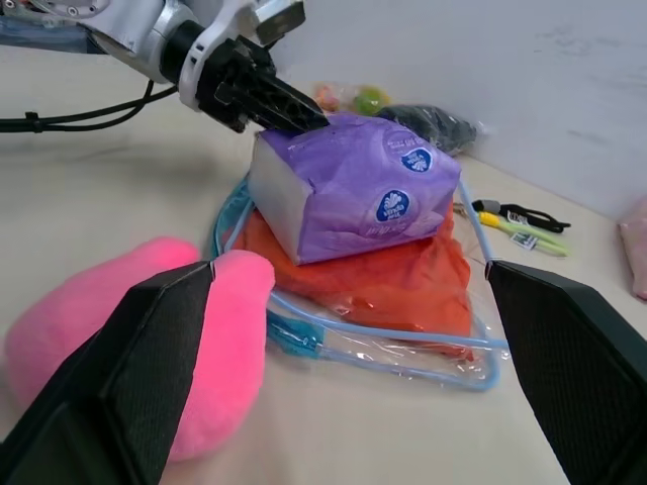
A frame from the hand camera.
Which one is less deep in the scene, the spot at (233, 381) or the spot at (629, 291)?
=> The spot at (233, 381)
the spot at (219, 72) or the spot at (575, 251) nearer to camera
=> The spot at (219, 72)
Kindly provide the distance between the spot at (219, 72) and the spot at (575, 251).
=> 46.5 centimeters
is the spot at (443, 247) further away than 10 centimeters from cam
True or false?
=> True
